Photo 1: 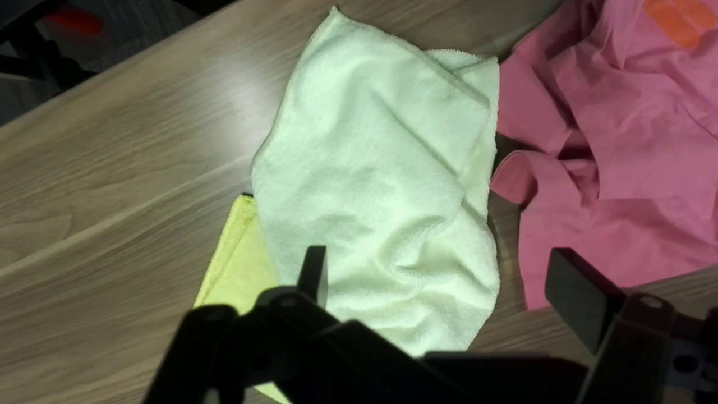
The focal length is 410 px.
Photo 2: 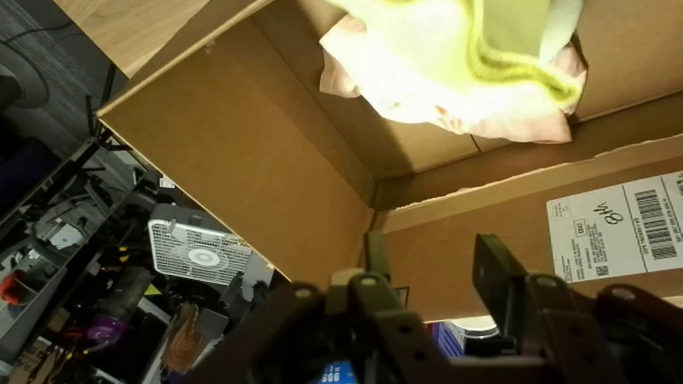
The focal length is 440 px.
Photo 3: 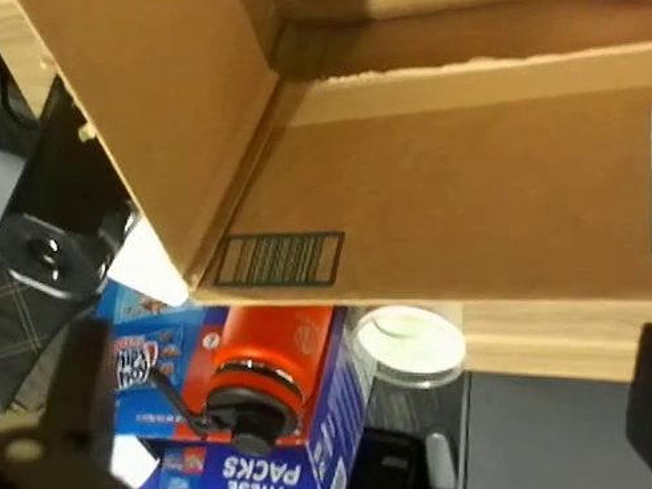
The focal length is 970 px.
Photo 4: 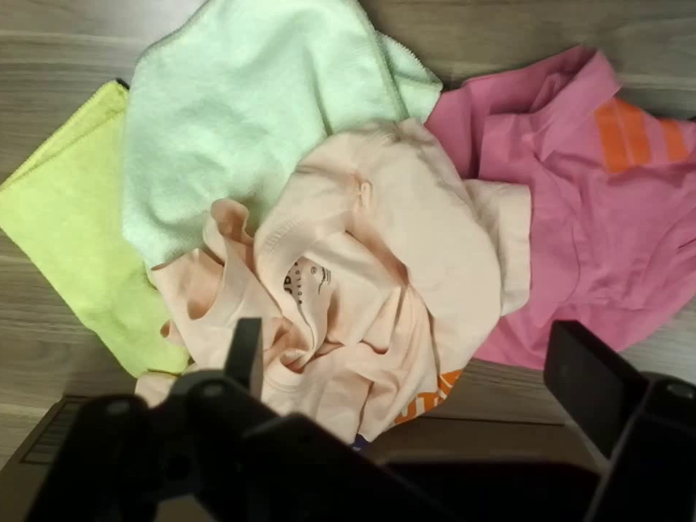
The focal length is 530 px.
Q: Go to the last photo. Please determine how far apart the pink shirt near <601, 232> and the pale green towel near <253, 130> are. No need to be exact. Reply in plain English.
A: Somewhere around 248 mm.
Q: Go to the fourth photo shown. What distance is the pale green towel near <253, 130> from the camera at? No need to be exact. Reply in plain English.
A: Looks like 346 mm.
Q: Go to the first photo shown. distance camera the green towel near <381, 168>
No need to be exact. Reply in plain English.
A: Its depth is about 295 mm.
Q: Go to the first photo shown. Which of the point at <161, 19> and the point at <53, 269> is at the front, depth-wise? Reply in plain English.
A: I'd say the point at <53, 269>.
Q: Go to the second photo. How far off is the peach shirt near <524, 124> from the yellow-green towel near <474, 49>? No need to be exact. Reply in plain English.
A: About 181 mm.
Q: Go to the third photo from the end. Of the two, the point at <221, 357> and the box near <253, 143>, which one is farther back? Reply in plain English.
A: The box near <253, 143> is more distant.
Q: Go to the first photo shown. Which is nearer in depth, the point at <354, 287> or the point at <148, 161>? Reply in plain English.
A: The point at <354, 287> is closer to the camera.
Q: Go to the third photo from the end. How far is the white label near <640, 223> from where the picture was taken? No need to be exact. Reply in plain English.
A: Estimated at 392 mm.
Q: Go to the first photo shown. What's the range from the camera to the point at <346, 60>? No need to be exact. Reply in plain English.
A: The camera is 304 mm from the point at <346, 60>.
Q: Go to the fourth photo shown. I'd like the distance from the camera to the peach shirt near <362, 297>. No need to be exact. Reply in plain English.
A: The peach shirt near <362, 297> sits about 360 mm away.
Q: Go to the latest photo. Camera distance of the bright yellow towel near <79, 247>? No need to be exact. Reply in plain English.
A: I'd estimate 407 mm.
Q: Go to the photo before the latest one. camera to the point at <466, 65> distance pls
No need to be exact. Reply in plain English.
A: 617 mm from the camera.
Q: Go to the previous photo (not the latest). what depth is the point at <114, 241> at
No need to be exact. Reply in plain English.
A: That's 765 mm.
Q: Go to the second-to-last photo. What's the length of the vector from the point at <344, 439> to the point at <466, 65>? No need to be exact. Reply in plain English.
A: approx 373 mm
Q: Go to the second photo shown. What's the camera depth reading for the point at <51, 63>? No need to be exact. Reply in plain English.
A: Maybe 1718 mm.
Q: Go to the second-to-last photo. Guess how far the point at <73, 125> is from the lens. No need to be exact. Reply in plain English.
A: Its depth is about 775 mm.
